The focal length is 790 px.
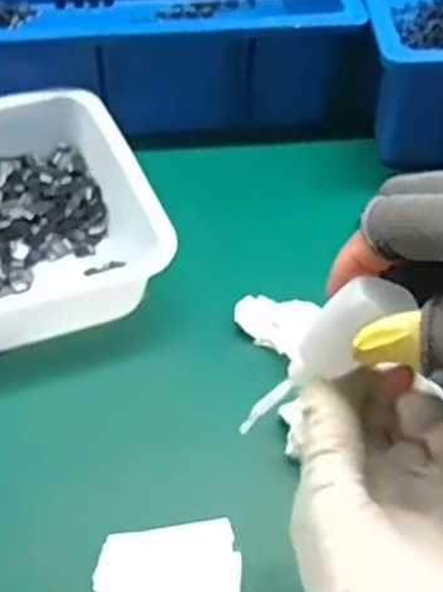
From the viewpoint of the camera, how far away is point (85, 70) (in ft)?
2.202

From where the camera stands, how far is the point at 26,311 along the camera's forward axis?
52.0 cm

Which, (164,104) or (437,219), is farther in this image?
(164,104)

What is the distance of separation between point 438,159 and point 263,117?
0.156 meters

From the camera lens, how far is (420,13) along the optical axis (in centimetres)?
89.9

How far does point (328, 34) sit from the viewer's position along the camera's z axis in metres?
0.668

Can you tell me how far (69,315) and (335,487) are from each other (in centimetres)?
27.1

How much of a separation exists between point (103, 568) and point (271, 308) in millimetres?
219

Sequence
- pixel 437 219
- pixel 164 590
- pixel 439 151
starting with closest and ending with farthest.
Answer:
pixel 437 219 → pixel 164 590 → pixel 439 151

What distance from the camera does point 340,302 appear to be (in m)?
0.327

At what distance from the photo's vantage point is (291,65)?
68.6 centimetres

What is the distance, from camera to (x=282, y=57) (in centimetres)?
68.1

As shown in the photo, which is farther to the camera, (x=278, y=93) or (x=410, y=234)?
(x=278, y=93)

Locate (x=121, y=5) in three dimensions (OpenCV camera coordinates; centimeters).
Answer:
(-11.4, -32.7, 90.6)

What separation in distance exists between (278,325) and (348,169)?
217 millimetres

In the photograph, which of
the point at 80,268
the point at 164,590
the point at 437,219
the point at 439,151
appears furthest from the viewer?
the point at 439,151

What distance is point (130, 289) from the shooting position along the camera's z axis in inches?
21.63

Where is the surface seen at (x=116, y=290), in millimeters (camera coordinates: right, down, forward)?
(-73, -4, 546)

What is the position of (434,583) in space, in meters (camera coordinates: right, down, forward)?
(0.082, 0.110, 0.302)

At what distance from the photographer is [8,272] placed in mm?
594

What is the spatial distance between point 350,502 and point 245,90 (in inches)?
18.27

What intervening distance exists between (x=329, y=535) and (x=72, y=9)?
755mm

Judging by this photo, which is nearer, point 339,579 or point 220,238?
point 339,579
